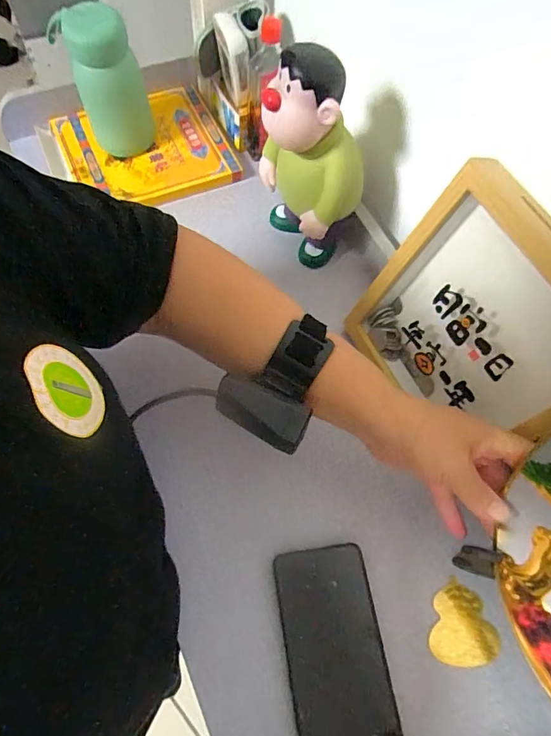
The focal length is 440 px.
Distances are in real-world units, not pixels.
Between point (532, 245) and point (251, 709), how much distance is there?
0.406 meters

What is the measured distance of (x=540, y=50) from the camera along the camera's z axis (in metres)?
0.712

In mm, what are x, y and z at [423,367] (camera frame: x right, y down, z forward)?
(134, 1, 406)

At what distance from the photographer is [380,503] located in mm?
406

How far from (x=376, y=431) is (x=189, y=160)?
17.48 inches

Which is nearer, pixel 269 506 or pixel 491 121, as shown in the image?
pixel 269 506

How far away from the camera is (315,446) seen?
42.1 cm

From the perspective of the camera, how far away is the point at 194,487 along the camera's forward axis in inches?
15.64

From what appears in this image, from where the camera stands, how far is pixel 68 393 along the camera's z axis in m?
0.248

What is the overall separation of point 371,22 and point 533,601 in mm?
756

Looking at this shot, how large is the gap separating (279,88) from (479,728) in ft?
1.732

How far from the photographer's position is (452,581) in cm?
37.7

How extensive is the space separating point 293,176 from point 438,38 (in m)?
0.407

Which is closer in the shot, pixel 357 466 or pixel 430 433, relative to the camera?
pixel 430 433

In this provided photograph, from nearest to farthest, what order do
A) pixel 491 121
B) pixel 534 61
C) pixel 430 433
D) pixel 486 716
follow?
1. pixel 430 433
2. pixel 486 716
3. pixel 534 61
4. pixel 491 121

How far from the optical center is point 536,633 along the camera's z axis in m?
0.312

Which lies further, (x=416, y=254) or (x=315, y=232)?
(x=315, y=232)

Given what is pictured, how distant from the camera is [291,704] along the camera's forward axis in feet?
1.071

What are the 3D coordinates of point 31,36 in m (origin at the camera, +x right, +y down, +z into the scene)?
(-0.969, -1.306, 1.791)

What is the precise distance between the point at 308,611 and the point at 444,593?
12.0cm

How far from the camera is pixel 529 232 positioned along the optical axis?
323mm

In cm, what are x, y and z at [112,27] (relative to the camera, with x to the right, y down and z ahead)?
(-17.3, -35.8, 48.2)

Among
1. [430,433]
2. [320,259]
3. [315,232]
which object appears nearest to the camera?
[430,433]
